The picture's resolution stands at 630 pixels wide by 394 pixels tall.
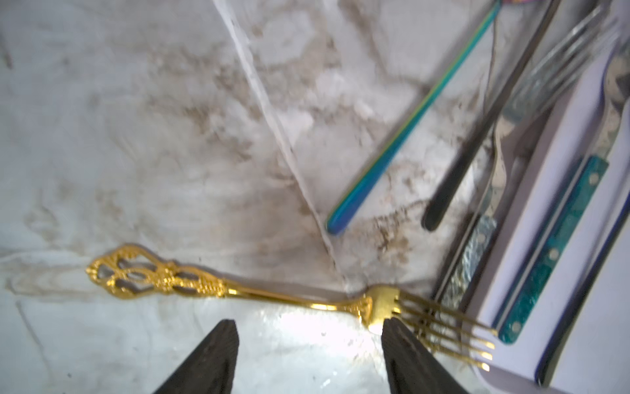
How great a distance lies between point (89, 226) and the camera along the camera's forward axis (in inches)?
4.24

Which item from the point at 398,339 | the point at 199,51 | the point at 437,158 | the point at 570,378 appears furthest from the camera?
the point at 570,378

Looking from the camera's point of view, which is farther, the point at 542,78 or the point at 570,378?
the point at 570,378

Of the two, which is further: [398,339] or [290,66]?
[290,66]

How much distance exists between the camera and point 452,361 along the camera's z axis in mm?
141

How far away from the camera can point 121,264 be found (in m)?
0.110

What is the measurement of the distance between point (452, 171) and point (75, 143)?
196 millimetres

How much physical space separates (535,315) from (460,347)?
5.7cm

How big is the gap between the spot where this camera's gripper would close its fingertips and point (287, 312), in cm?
3.3

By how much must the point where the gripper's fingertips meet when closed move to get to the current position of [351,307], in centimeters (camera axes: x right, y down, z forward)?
(2.3, 0.5, 3.1)

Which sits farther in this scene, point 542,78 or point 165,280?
point 542,78

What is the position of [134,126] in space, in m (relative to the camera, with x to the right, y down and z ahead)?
(-0.085, -0.036, 0.107)

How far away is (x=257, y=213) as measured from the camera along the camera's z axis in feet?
0.386

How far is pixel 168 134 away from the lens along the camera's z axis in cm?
10.9

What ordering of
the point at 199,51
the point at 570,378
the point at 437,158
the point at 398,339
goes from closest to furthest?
the point at 398,339 → the point at 199,51 → the point at 437,158 → the point at 570,378

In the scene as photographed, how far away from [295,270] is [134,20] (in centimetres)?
13.8

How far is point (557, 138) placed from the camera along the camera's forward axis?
131 millimetres

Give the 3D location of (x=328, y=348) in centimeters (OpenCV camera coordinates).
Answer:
(1.0, 7.9, 12.9)

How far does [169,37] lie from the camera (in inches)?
4.15

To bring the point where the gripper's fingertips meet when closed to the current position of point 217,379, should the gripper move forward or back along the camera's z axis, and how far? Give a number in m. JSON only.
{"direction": "back", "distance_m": 0.017}

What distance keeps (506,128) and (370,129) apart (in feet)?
0.280

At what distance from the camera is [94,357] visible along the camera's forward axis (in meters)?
0.113

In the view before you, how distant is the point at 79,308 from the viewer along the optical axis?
0.110m

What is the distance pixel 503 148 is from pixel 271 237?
14.7cm

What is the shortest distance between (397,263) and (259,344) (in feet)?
0.297

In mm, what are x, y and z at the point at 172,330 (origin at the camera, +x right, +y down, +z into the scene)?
(-74, 62, 117)

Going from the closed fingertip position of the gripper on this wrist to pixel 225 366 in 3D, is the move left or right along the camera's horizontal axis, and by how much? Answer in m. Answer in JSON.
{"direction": "left", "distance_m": 0.032}
